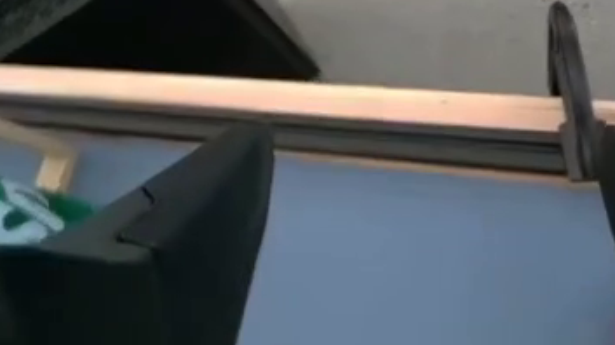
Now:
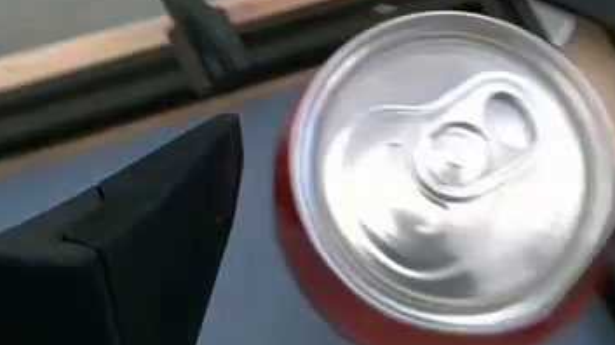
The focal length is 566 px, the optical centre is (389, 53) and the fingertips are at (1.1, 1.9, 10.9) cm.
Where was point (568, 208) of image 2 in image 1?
out of view
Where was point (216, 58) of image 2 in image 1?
[591, 159]
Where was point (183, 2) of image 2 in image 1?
[578, 98]
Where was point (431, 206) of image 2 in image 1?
out of view
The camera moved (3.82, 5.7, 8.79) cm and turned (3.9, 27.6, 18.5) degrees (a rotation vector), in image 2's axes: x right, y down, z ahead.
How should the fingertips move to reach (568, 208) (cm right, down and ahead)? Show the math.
Match in image 1: out of view, so can't triangulate
Depth by eye: about 9.9 cm
Right of the camera = (x - centre x) * depth / focal length = (568 - 389) * 9.9 / 566 = 3.1 cm
Down from the camera = (y - centre y) * depth / focal length = (208 - 53) * 9.9 / 566 = 2.7 cm
From the fingertips = (right, down, depth) - fingertips = (3.1, 2.7, 9.9) - (1.1, 1.9, 10.9) = (2.0, 0.8, -1.0) cm
Between the fingers? maybe
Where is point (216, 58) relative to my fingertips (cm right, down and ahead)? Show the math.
Match in image 1: (591, 159)
Lens distortion: small
With the camera's turn undone = (591, 159) rotated by (-3.9, -27.6, -18.5) degrees = (343, 168)
Disparity in x = 343 - 216 = 127 px
Pixels from centre = 343 - 389 = -46 px
Depth = (focal length * move right - pixels from centre * move ahead) / disparity = (566 * 3.82 - (-46) * 8.79) / 127 = (2162.12 - (-404.34)) / 127 = 2566.46 / 127 = 20.2 cm
Right of the camera = (x - centre x) * depth / focal length = (216 - 389) * 20.2 / 566 = -6.2 cm
Down from the camera = (y - centre y) * depth / focal length = (58 - 53) * 20.2 / 566 = 0.2 cm
From the fingertips = (right, down, depth) - fingertips = (-6.2, 0.2, 20.2) - (1.1, 1.9, 10.9) = (-7.3, -1.7, 9.3) cm
Between the fingers? no
